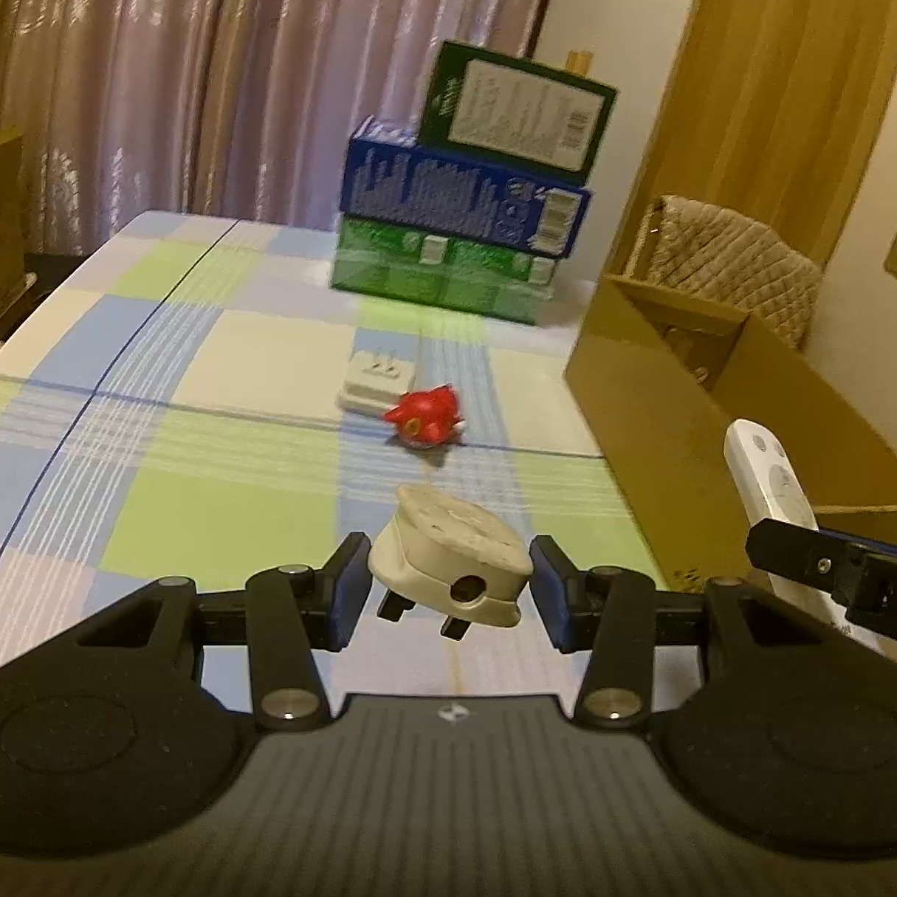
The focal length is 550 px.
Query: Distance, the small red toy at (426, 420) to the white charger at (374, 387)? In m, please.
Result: Between the small red toy at (426, 420) and the white charger at (374, 387), the distance is 0.060 m.
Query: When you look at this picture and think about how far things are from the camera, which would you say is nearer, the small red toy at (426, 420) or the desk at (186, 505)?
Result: Comparing the small red toy at (426, 420) and the desk at (186, 505), the smaller distance from the camera belongs to the desk.
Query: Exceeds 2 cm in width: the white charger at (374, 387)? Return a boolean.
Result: True
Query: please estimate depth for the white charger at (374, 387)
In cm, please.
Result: The white charger at (374, 387) lies at roughly 45.5 cm from the camera.
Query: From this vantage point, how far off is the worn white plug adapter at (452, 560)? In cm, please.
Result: The worn white plug adapter at (452, 560) lies at roughly 13.3 cm from the camera.
